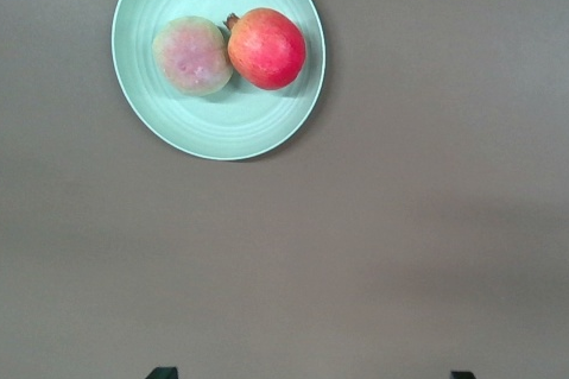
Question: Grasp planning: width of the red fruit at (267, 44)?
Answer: Side to side, the width of the red fruit at (267, 44) is about 2.9 inches.

